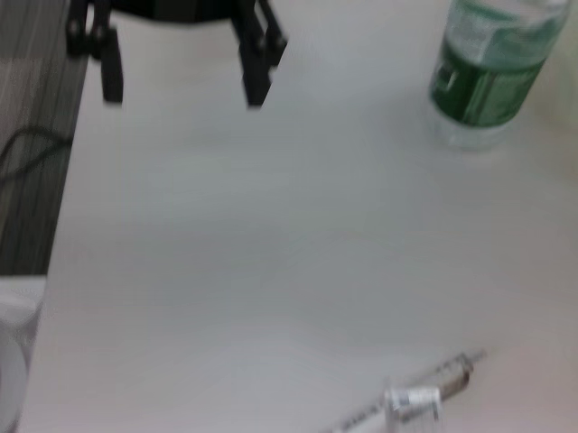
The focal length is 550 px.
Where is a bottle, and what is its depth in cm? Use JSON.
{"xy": [488, 72], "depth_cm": 30.7}
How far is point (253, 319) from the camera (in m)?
0.32
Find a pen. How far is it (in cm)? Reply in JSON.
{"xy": [453, 376], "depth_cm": 29.0}
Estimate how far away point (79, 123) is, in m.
0.39
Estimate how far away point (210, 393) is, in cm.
29.6
